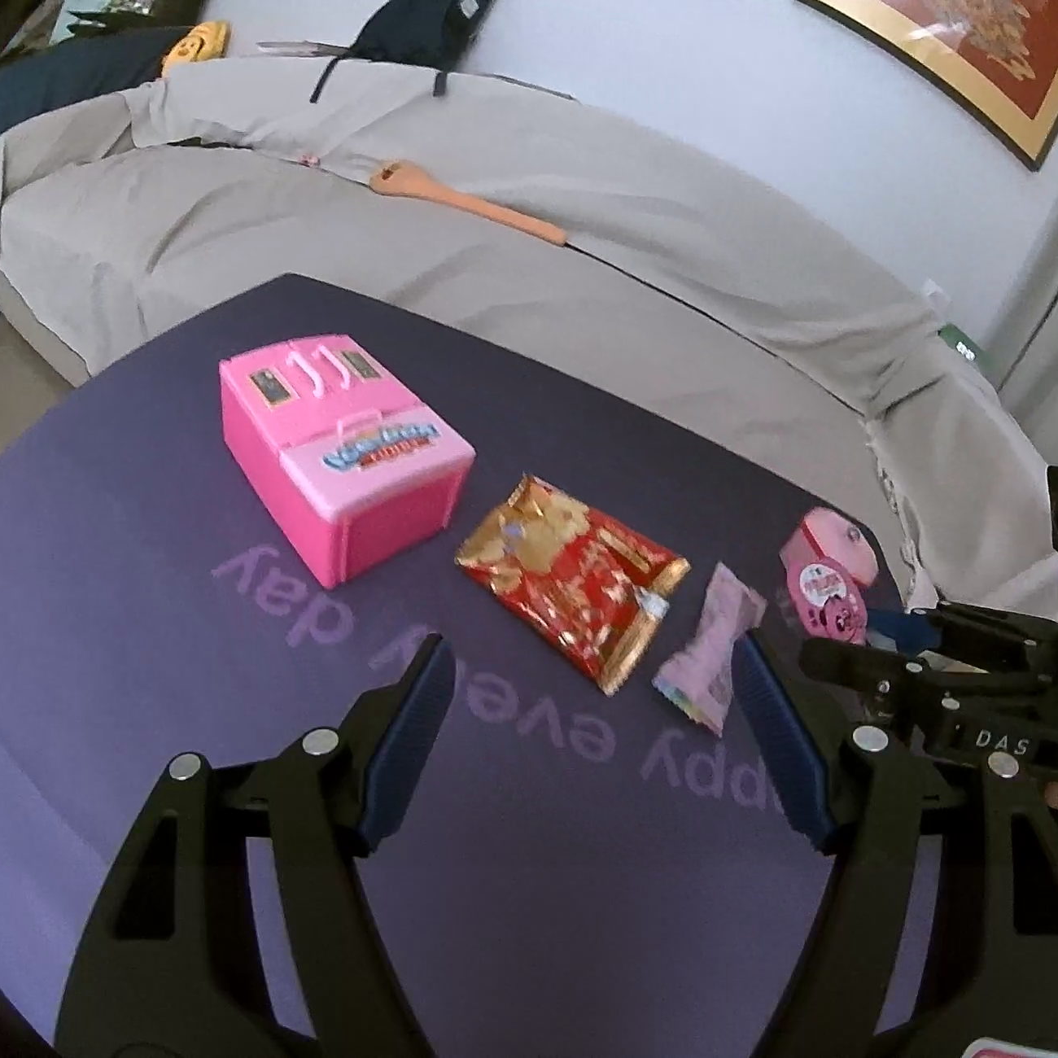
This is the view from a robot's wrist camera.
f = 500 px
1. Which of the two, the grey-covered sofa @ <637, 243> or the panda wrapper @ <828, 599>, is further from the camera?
The grey-covered sofa
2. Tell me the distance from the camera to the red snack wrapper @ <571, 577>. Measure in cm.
20.7 centimetres
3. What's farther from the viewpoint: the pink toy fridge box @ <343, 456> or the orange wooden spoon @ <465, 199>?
The orange wooden spoon
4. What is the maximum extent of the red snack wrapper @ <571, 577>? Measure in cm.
9.0 centimetres
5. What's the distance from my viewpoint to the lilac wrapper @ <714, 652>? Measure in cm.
20.5 centimetres
